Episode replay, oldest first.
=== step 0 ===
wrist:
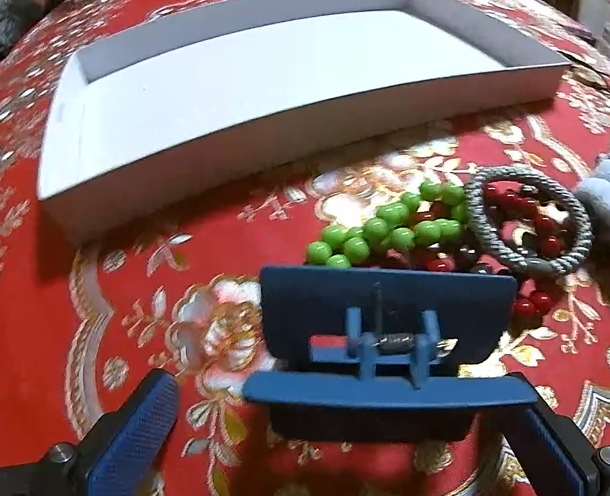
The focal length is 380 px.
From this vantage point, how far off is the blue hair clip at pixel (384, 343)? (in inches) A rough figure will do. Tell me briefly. The camera is 3 inches from the blue hair clip at pixel (384, 343).
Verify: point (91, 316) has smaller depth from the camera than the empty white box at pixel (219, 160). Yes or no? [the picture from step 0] yes
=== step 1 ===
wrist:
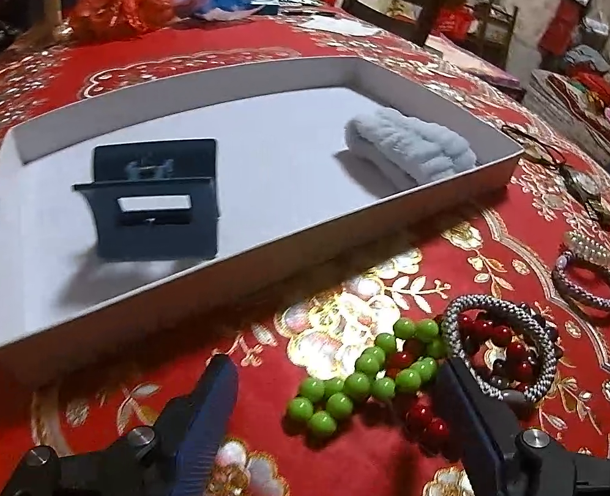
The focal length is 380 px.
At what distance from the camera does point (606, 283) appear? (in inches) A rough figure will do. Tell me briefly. Somewhere near 8 inches.
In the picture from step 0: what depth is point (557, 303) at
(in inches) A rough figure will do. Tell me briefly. About 5 inches.
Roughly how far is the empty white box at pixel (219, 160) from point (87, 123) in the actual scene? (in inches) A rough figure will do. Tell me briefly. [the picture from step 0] Roughly 6 inches.
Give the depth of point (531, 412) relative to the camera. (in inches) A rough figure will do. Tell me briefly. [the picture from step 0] About 3 inches from the camera.
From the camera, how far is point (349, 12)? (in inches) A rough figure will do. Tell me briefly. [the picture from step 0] Maybe 13 inches.
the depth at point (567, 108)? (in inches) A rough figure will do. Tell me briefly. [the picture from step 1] About 80 inches from the camera.
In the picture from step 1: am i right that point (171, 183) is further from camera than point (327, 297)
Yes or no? no
